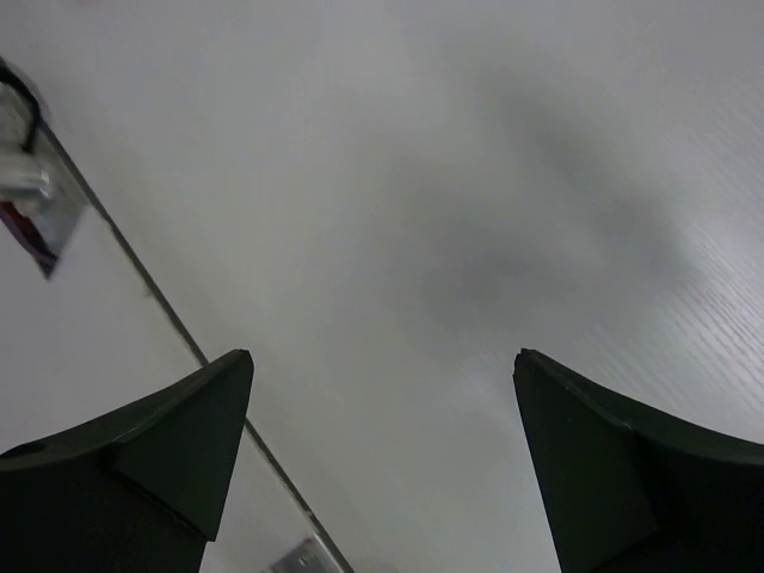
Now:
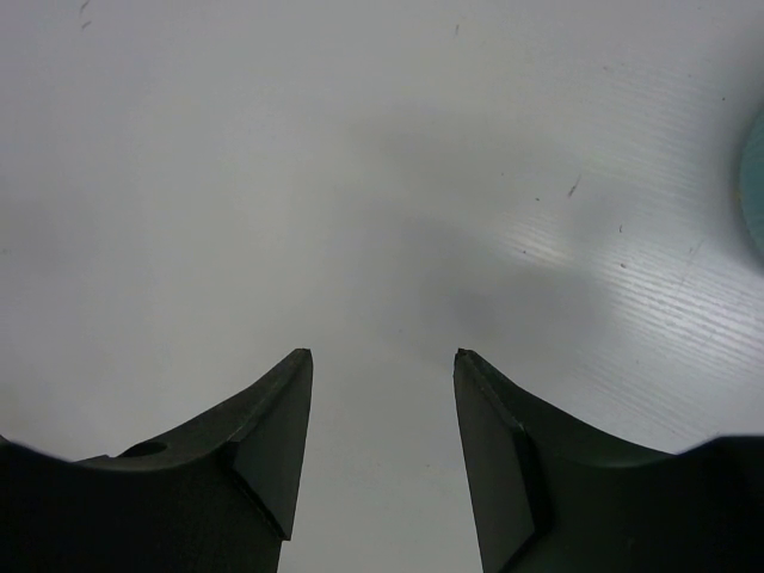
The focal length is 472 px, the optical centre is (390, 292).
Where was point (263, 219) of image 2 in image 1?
[529, 57]
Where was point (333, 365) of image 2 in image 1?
[543, 271]
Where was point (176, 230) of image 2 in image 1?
[398, 34]
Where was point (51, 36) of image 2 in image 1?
out of view
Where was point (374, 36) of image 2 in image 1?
out of view
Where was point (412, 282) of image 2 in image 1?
[707, 211]
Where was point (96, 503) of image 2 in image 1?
on the gripper
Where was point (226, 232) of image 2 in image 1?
[468, 58]
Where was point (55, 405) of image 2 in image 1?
[171, 190]
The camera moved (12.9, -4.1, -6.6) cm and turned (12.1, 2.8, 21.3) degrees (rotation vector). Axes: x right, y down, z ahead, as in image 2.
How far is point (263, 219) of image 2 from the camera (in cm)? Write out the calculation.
Same point in image 1: (529, 57)
Lens distortion: small
Without the rotation = (529, 57) rotated by (-12.1, -2.8, -21.3) degrees = (426, 144)
Disparity in x = 426 - 263 = 163 px
Pixels from centre = 426 - 390 = 36 px
Depth = (focal length * move right - pixels from centre * move ahead) / disparity = (472 * 12.9 - 36 * (-6.6)) / 163 = (6088.8 - (-237.6)) / 163 = 6326.4 / 163 = 38.8 cm
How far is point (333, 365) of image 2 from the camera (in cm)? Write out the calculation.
Same point in image 1: (543, 271)
Lens distortion: small
Without the rotation = (543, 271) rotated by (-12.1, -2.8, -21.3) degrees = (519, 319)
Disparity in x = 519 - 333 = 186 px
Pixels from centre = 519 - 390 = 129 px
Depth = (focal length * move right - pixels from centre * move ahead) / disparity = (472 * 12.9 - 129 * (-6.6)) / 186 = (6088.8 - (-851.4)) / 186 = 6940.2 / 186 = 37.3 cm
